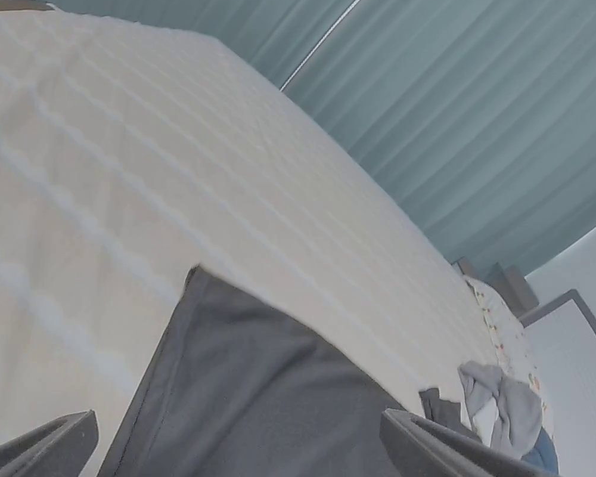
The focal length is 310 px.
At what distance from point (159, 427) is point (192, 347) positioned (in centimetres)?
6.3

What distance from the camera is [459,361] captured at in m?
0.660

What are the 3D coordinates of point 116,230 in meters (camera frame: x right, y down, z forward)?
(-0.145, -0.009, 0.221)

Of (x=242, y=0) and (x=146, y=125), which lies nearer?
(x=146, y=125)

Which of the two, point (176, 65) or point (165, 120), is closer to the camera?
point (165, 120)

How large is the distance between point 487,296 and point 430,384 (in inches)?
41.83

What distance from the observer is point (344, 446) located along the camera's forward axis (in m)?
0.248

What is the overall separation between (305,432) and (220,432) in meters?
0.085

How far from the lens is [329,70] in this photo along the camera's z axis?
1313mm

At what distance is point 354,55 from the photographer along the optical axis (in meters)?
1.270

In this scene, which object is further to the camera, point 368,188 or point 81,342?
point 368,188

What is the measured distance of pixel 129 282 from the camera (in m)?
0.201

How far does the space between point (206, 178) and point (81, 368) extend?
10.60 inches

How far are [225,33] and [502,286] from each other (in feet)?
6.432

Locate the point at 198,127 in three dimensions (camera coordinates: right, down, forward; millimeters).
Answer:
(-145, -170, 440)

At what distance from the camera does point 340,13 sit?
1187 mm

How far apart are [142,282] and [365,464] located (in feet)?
0.861

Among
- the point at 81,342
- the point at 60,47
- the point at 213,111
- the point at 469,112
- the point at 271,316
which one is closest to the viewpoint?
the point at 81,342

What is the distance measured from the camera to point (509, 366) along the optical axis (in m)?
0.962

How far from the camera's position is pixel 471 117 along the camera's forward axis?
1329 millimetres

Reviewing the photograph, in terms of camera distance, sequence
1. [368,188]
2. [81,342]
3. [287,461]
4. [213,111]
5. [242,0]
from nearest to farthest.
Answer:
[81,342], [287,461], [213,111], [368,188], [242,0]

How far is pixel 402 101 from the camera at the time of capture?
1.343m

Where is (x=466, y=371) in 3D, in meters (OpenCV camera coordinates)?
(0.376, 0.276, 0.606)
